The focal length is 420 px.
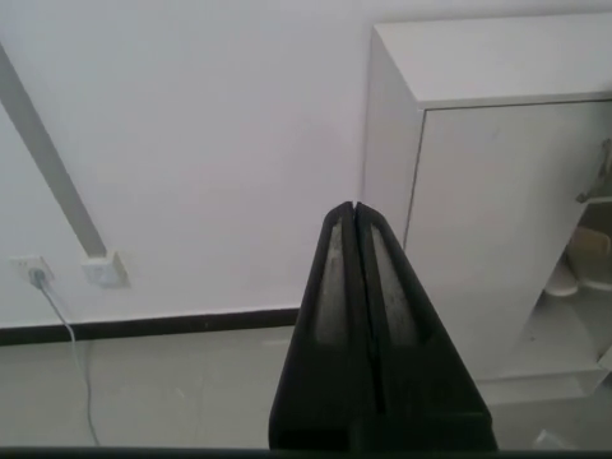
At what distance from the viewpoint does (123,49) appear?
0.682 meters

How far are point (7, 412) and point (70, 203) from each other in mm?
604

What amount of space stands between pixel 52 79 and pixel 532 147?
0.741 m

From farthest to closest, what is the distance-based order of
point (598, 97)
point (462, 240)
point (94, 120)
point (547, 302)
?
point (547, 302) → point (94, 120) → point (462, 240) → point (598, 97)

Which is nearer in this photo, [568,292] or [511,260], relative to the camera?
[511,260]

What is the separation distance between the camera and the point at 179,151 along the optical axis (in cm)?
80.7

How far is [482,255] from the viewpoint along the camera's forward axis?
0.612 metres

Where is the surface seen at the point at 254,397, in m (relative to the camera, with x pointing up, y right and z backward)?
(-0.421, -0.130, -1.050)

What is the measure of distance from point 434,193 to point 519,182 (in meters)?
0.114

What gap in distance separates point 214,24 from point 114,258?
1.871 feet

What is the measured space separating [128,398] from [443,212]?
36.58 inches

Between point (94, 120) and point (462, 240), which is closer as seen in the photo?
point (462, 240)

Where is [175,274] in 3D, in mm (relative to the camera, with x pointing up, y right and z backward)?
(-110, -319, -1032)

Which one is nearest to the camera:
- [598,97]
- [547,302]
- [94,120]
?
[598,97]

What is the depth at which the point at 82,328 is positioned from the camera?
3.746 ft

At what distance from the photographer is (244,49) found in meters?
0.692

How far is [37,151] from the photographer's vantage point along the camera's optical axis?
775mm

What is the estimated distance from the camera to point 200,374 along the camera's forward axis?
3.598 ft

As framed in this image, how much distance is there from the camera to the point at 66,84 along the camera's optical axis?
2.345 feet

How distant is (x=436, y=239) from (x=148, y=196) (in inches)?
23.35

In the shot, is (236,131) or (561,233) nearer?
(561,233)

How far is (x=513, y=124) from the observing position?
464mm

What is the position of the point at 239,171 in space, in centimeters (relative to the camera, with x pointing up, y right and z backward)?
(11.6, -13.4, -84.5)
